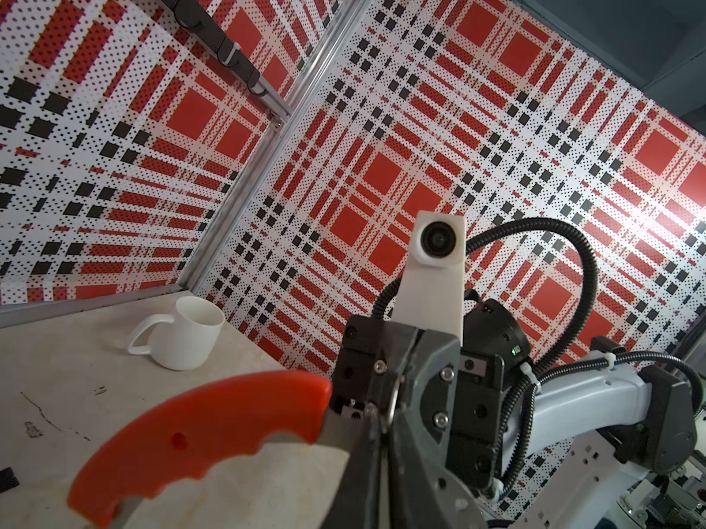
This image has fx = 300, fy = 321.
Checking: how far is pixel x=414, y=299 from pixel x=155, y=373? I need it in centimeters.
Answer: 48.1 cm
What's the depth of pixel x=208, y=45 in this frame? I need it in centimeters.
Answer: 43.5 cm
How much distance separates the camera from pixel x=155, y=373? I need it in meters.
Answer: 0.500 m
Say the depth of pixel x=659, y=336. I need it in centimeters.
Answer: 59.8 cm
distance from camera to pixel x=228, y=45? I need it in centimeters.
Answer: 45.6 cm
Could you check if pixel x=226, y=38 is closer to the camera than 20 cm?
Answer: No
